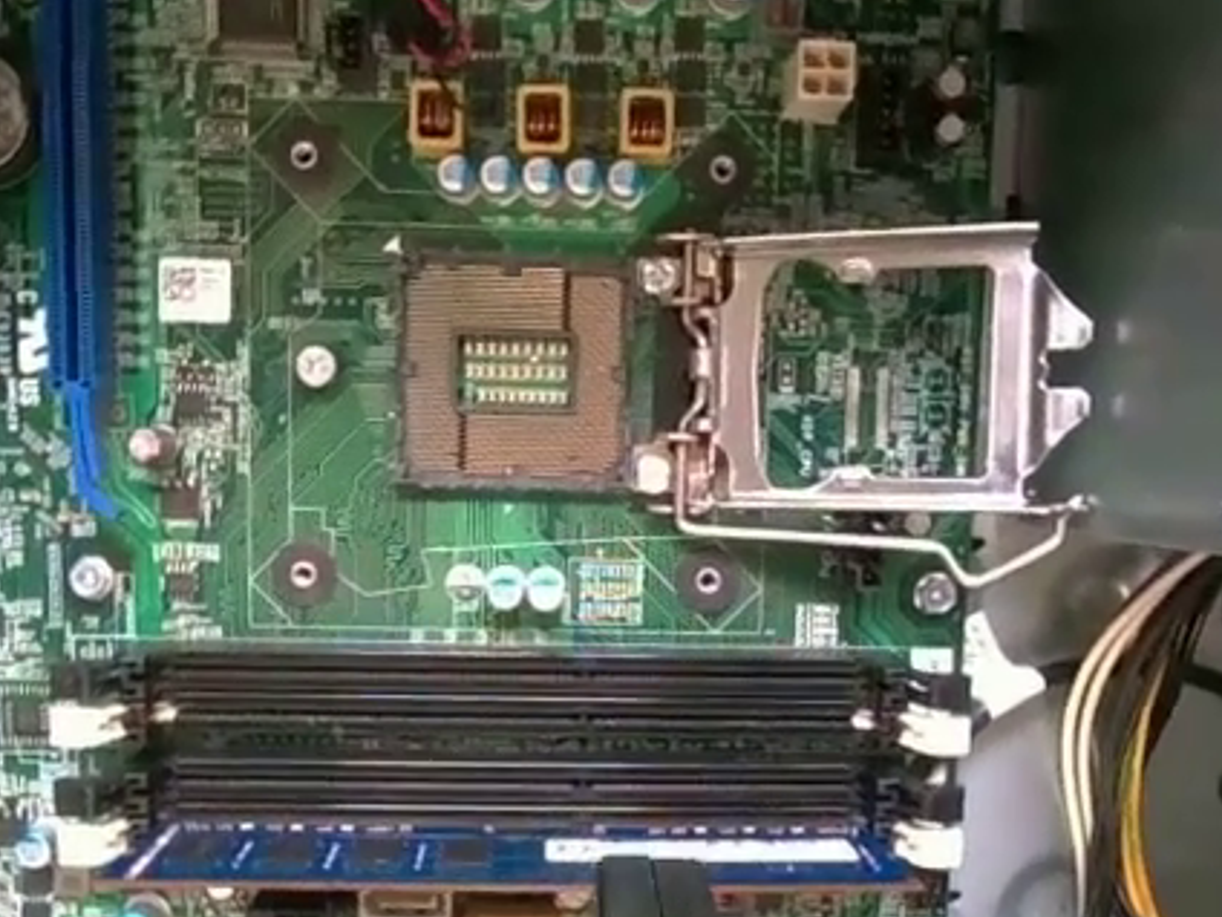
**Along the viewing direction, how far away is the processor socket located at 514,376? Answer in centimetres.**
20.9 centimetres

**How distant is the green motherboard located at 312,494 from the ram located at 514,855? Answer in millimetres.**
75 millimetres

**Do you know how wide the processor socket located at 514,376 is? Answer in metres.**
0.040 metres

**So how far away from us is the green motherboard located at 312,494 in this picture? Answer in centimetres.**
21.0 centimetres

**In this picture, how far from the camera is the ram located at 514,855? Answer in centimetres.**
20.2 centimetres

